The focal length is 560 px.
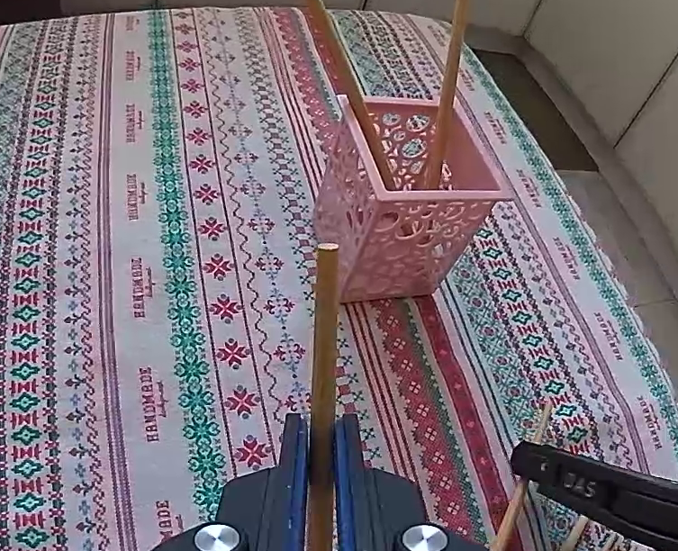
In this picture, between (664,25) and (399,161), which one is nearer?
(399,161)

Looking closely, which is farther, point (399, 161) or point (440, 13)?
point (440, 13)

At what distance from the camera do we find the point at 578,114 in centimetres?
106.2

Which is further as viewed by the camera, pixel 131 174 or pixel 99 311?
pixel 131 174

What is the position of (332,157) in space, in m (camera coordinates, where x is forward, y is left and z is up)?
(0.310, 0.003, 0.067)

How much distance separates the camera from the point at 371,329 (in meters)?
0.330

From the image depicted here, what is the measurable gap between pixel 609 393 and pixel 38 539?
0.351 m

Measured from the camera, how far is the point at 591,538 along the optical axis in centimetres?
27.6

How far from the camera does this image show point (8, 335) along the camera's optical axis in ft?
0.875

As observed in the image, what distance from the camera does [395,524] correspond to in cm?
8.2

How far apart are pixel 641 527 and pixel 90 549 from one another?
9.12 inches

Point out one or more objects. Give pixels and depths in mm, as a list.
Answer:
- pink holder (398, 221): 272 mm

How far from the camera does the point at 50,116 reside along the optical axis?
36.2 centimetres

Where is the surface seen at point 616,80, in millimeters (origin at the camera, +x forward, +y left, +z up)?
(925, -531, 377)

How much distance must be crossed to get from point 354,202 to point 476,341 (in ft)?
0.415

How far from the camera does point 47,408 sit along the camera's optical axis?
0.251 m

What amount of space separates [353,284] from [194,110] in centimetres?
19.1

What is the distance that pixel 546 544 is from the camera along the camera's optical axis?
270mm
